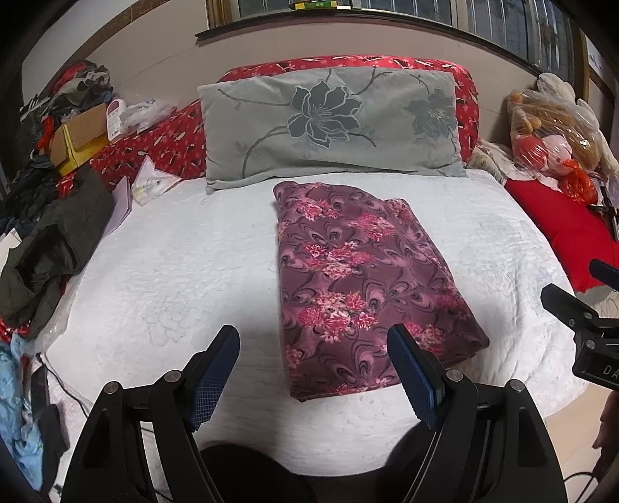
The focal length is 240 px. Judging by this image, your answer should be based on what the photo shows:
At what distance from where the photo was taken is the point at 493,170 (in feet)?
2.282

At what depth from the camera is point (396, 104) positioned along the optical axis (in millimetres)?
491

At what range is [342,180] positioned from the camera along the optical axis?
537 mm

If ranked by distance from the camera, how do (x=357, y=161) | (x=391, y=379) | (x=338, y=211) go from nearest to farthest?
(x=391, y=379)
(x=338, y=211)
(x=357, y=161)

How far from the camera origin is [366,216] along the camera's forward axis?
376 millimetres

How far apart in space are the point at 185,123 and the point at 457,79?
0.867m

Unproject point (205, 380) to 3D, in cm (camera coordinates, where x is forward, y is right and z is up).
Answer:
(7.6, -3.9, -4.5)

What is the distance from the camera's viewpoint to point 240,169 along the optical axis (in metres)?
0.586

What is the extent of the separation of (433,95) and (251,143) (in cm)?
51.1

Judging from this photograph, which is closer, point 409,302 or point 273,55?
point 409,302

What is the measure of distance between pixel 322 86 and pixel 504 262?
0.562m

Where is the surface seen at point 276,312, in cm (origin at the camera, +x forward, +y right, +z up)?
(31.8, -4.2, -7.1)

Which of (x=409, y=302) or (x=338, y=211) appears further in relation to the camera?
(x=338, y=211)

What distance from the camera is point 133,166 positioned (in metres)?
0.671

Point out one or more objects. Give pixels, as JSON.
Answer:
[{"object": "bed", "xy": [174, 271]}, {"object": "floral garment", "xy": [363, 279]}]

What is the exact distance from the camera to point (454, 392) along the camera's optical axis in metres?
0.062

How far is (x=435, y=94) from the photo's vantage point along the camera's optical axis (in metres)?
0.469

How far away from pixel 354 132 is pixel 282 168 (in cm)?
20.4
